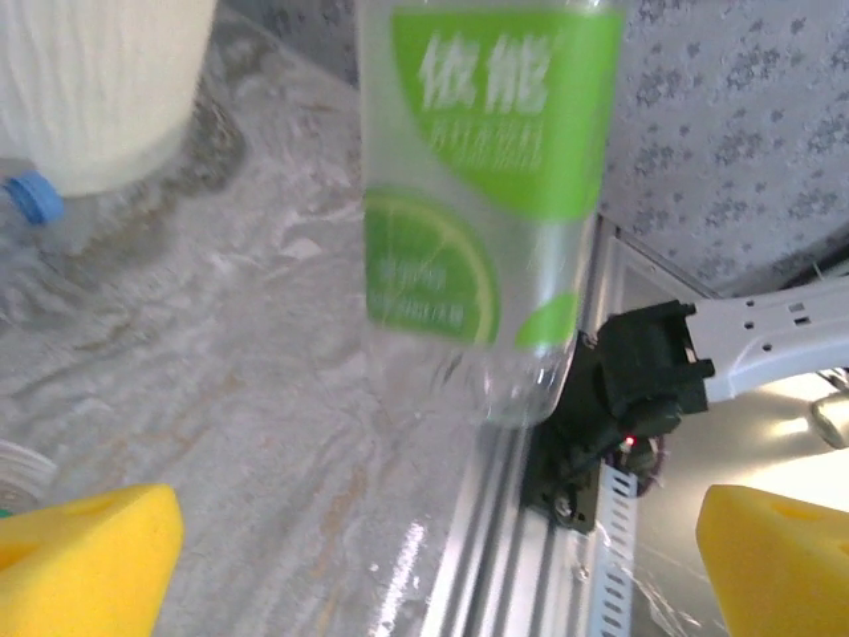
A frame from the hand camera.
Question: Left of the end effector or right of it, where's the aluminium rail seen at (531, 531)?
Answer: right

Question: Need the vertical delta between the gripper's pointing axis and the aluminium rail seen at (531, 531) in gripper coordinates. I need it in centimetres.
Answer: 25.9 cm down

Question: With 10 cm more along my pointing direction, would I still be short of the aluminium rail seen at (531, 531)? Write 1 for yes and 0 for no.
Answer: 1

